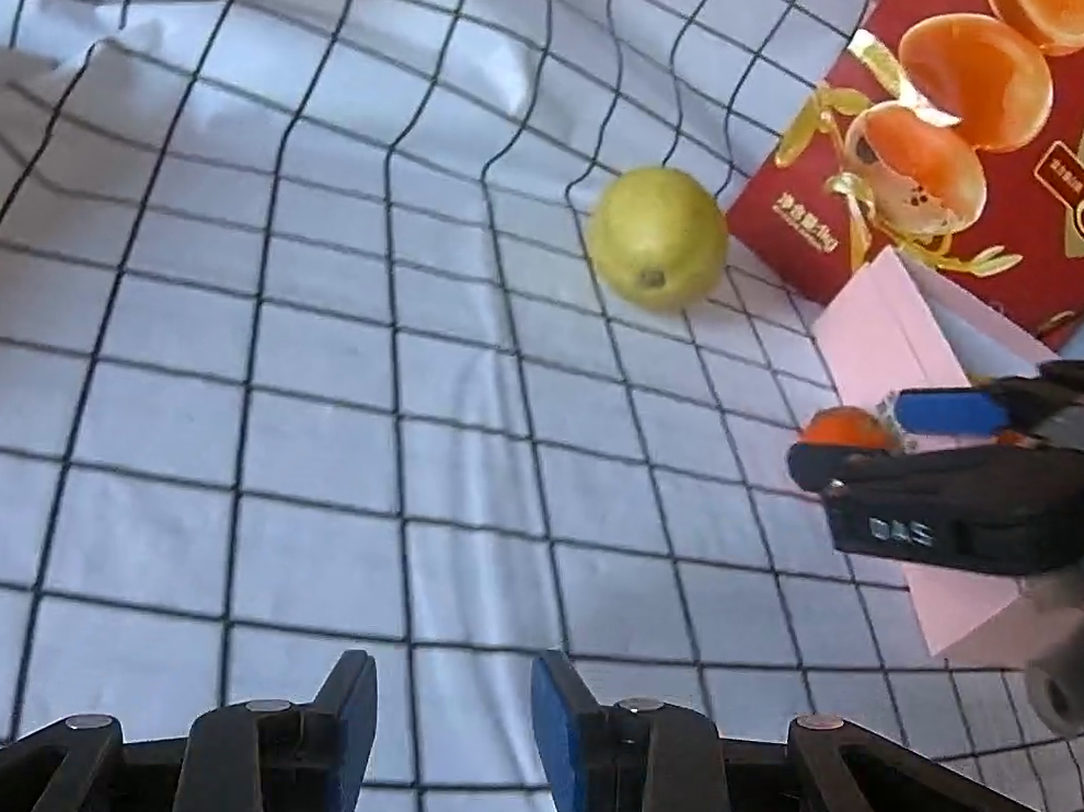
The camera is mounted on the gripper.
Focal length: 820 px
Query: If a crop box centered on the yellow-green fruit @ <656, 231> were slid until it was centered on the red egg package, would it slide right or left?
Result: right
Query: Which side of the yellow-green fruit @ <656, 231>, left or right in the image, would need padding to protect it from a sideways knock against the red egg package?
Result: right
